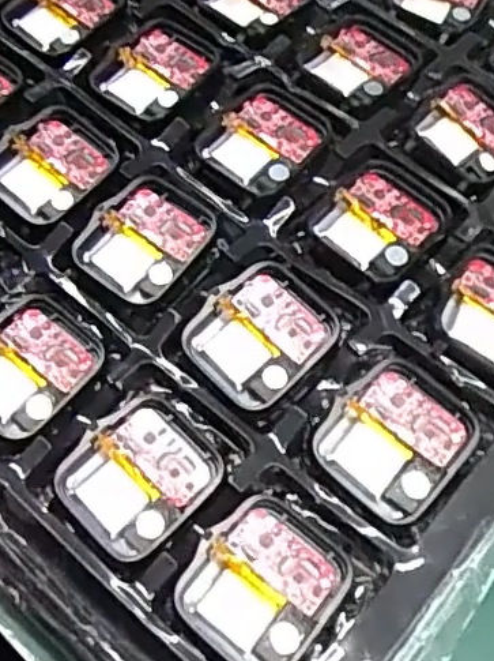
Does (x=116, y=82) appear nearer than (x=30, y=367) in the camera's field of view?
No

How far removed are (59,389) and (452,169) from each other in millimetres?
156

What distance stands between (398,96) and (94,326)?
0.473ft

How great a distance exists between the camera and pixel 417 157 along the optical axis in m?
0.289

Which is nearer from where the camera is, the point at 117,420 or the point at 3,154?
the point at 117,420

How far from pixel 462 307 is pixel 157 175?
0.361ft

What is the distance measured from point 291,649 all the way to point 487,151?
0.185m

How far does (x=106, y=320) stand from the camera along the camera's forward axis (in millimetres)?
257

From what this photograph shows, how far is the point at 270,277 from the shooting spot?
0.259 meters

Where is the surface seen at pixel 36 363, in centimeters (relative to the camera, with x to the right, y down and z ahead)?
(-6.6, 1.0, 25.0)

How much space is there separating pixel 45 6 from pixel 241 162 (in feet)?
0.355

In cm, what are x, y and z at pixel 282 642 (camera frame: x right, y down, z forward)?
(0.9, 8.2, 21.6)

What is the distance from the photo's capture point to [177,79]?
297mm

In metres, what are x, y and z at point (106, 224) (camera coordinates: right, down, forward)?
(-0.047, -0.036, 0.268)

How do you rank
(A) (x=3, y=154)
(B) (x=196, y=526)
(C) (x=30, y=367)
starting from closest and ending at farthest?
(B) (x=196, y=526), (C) (x=30, y=367), (A) (x=3, y=154)

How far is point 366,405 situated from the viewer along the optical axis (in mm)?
247

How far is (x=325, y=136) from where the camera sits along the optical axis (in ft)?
0.945

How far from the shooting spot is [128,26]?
305mm

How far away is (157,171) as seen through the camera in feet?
0.909

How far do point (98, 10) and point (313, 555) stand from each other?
0.218m

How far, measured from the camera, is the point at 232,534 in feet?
0.748

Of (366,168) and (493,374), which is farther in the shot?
(366,168)

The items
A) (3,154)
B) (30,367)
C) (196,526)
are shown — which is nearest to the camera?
(196,526)
